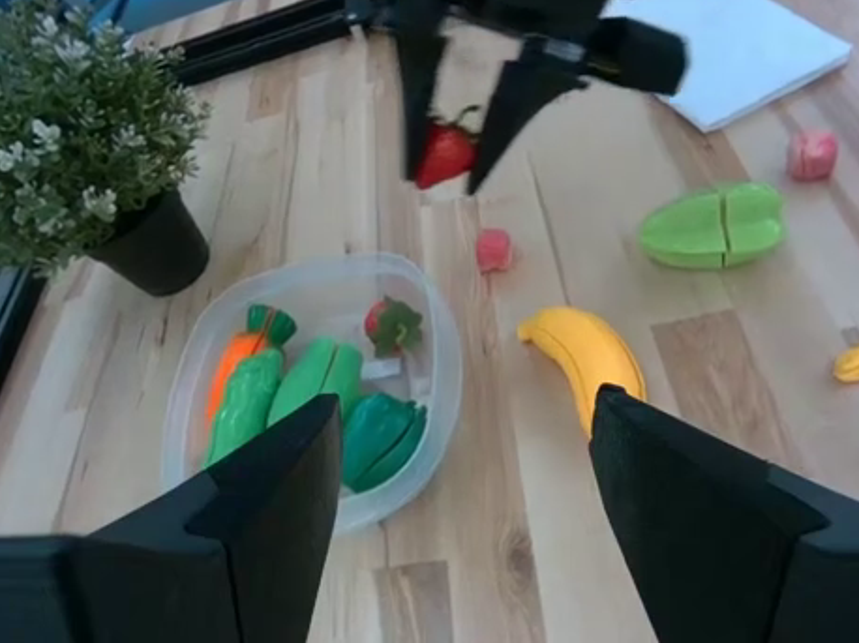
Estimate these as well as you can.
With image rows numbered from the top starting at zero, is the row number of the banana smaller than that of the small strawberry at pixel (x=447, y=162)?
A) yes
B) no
B) no
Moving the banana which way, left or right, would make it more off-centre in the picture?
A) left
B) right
B) right
